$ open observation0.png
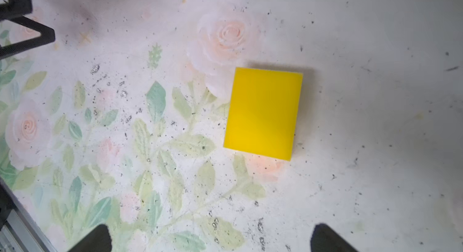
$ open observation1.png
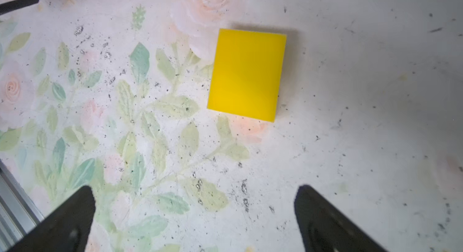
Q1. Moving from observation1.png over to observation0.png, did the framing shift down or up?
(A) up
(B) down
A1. (A)

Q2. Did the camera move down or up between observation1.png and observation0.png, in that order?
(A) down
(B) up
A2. (B)

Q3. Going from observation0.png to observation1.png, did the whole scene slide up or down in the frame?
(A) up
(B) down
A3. (A)

